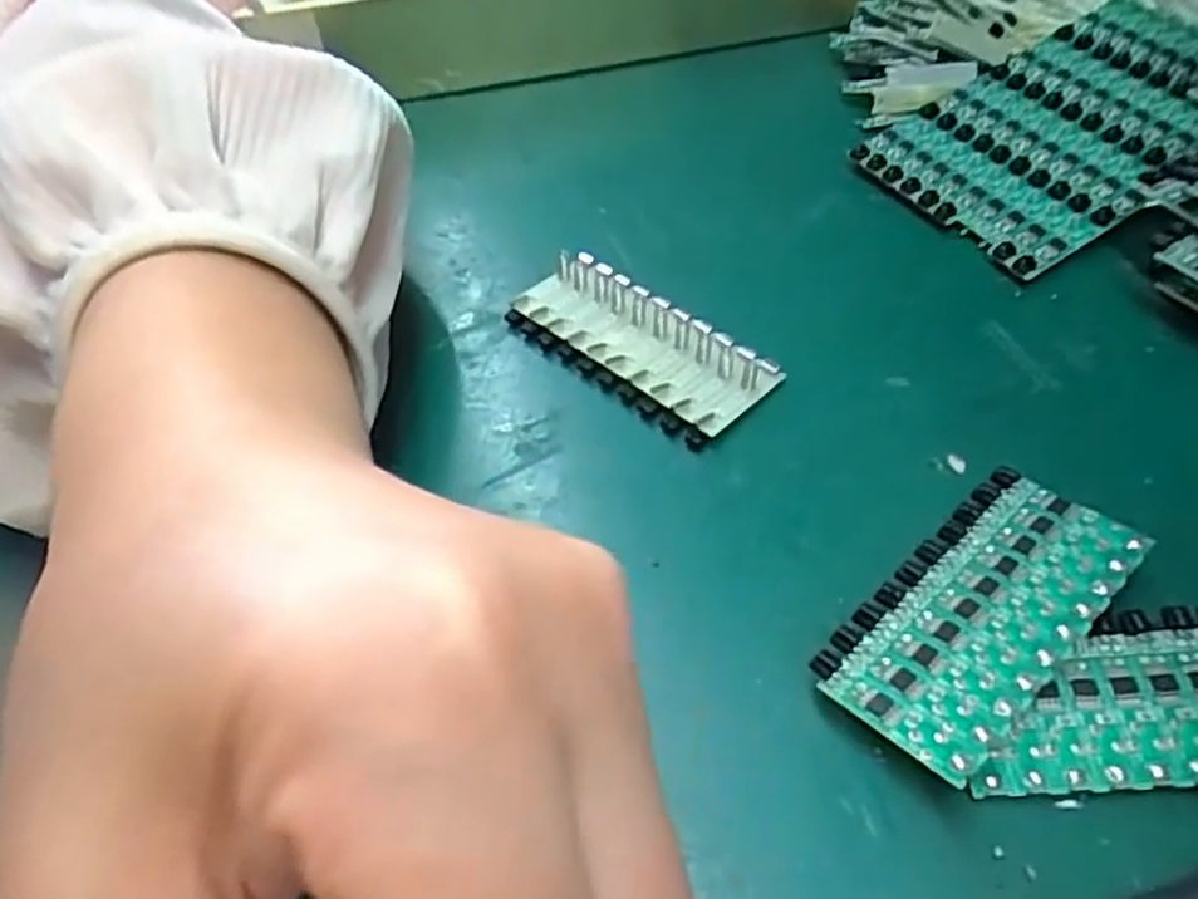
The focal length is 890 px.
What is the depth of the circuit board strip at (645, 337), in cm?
25.9
